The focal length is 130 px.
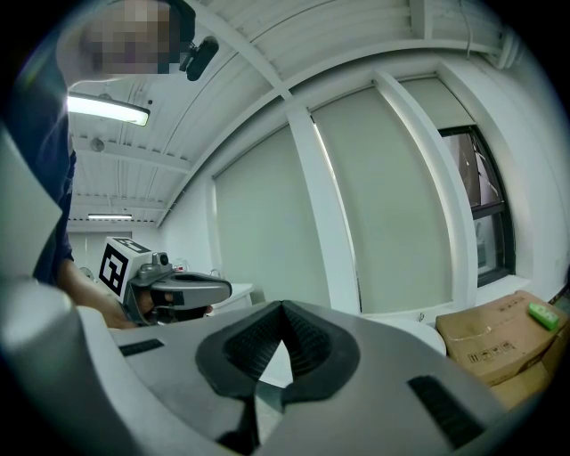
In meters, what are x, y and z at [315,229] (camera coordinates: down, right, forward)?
(-0.014, 0.256, 1.119)

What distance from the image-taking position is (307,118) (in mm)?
1045

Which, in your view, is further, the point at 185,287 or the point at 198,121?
the point at 198,121

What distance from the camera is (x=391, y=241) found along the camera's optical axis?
828mm

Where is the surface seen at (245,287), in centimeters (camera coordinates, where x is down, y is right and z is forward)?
(57.7, -41.0, 130.1)

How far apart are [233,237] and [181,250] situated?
5.249 ft

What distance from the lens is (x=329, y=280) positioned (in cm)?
91.8

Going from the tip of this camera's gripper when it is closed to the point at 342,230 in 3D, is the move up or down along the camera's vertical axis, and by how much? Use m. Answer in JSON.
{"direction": "up", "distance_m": 0.059}

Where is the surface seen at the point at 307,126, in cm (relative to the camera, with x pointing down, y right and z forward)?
(-96.2, 20.5, 104.7)

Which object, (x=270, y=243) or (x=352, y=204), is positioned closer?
(x=352, y=204)

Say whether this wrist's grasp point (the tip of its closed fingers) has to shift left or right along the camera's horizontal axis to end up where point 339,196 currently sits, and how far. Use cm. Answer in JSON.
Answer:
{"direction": "right", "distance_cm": 42.3}

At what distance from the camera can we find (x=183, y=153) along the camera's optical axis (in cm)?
158.0

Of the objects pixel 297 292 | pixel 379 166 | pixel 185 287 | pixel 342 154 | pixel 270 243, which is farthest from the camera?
pixel 270 243

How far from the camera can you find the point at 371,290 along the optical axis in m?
0.882

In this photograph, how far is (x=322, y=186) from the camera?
3.200 feet

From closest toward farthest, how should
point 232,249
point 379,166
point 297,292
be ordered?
point 379,166
point 297,292
point 232,249

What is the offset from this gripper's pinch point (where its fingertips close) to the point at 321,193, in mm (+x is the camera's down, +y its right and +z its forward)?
(-334, 282, 870)

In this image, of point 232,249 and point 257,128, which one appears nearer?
point 257,128

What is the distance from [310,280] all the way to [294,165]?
108.5 centimetres

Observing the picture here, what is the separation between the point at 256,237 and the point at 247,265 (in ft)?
1.186

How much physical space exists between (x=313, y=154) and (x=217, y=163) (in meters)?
1.399

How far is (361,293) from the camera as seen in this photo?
3.016 ft

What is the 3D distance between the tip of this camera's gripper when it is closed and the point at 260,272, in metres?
1.379

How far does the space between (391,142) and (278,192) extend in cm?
109.6

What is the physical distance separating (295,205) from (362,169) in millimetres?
647

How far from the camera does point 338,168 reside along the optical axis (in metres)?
1.027

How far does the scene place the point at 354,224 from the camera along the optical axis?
0.969 m
